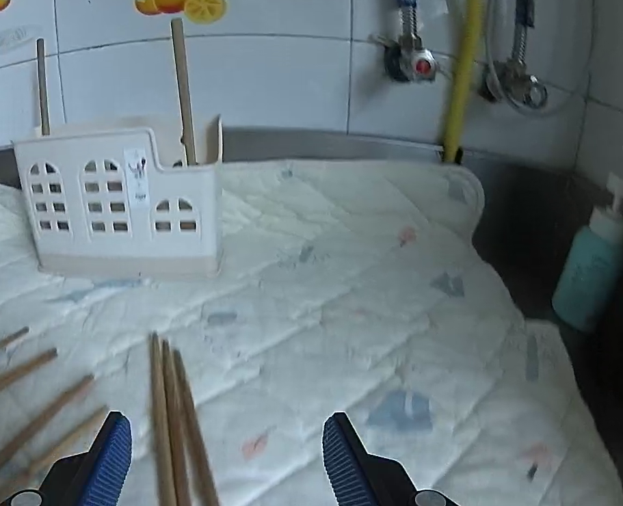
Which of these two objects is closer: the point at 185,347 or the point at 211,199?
the point at 185,347

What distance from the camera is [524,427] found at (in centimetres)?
24.6

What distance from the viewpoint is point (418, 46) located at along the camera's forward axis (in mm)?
394

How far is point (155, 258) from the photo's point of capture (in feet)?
1.195

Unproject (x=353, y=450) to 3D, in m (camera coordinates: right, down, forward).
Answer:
(0.012, 0.046, 0.093)

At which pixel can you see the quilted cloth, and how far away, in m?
(362, 295), 0.376 m

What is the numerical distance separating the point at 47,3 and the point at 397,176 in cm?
45.0

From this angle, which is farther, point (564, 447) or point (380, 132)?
point (380, 132)

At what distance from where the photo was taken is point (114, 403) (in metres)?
0.233

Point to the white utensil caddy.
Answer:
[123,206]

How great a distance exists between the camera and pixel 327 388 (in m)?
0.268

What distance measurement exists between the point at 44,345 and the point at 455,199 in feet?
1.455

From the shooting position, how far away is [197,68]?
424mm

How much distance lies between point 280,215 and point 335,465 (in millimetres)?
380

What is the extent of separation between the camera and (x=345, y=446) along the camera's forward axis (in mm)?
96

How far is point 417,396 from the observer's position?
0.873ft

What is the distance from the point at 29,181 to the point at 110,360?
197mm

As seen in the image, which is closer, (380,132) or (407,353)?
(407,353)

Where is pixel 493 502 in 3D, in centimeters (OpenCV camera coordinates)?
(11.3, 13.4, 19.5)
